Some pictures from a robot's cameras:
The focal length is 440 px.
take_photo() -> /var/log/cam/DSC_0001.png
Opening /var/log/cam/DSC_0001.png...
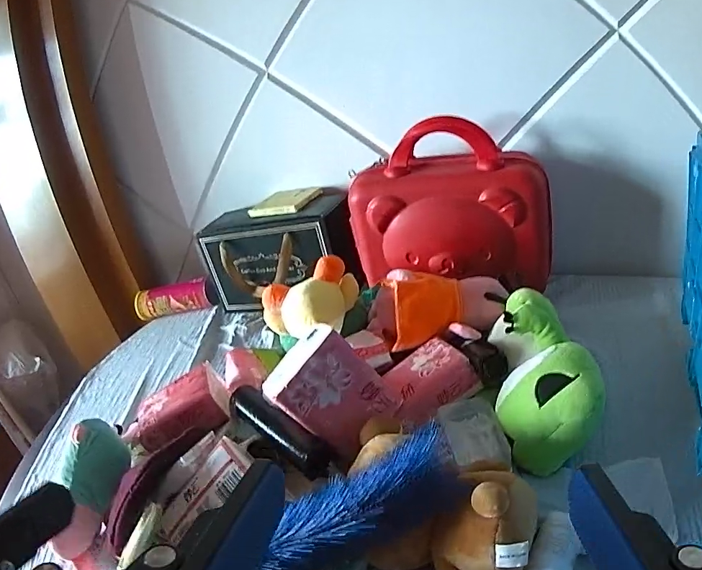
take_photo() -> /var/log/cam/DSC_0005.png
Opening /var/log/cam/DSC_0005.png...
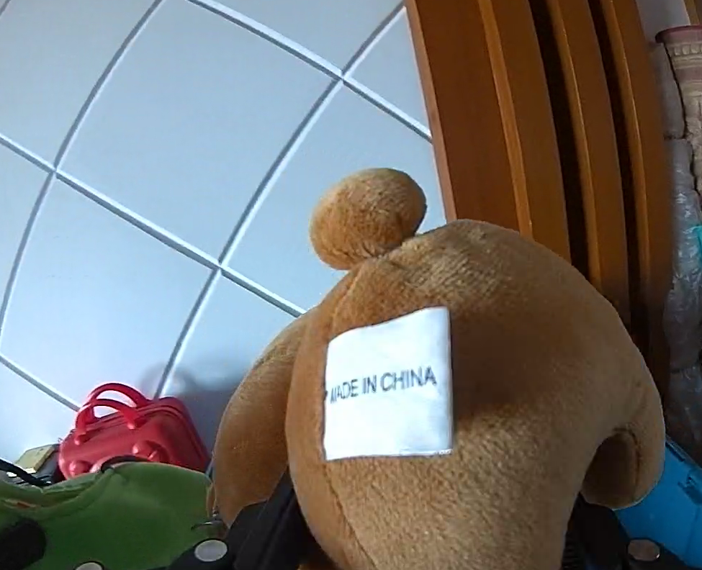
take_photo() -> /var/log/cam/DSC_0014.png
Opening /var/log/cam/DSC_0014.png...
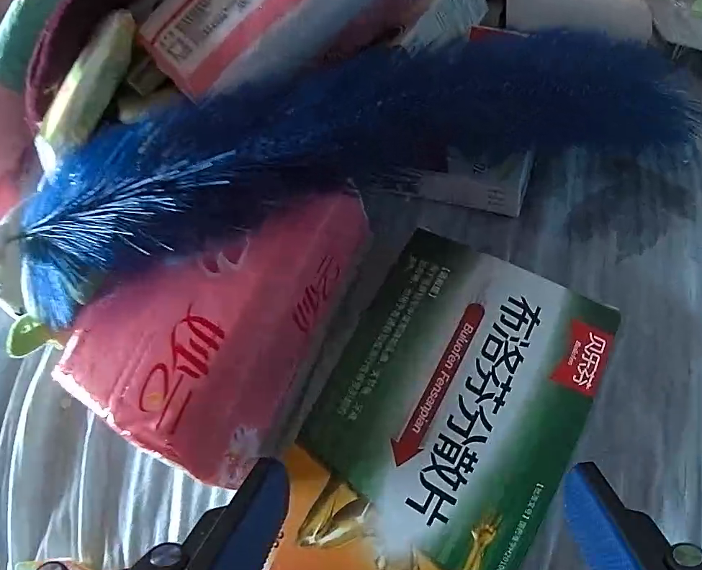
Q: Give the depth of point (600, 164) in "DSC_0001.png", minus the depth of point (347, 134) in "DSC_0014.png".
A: 49.2 cm
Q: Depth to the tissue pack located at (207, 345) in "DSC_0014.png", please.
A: 13.0 cm
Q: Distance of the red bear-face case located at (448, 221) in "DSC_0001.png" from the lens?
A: 60.1 cm
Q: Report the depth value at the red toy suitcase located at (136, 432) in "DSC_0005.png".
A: 69.7 cm
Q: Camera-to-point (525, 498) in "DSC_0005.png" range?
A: 6.5 cm
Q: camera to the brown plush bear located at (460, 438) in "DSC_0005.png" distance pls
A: 7.0 cm
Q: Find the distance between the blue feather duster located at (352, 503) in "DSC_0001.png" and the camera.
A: 28.6 cm
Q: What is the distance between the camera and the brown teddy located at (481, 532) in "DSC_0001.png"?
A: 27.4 cm
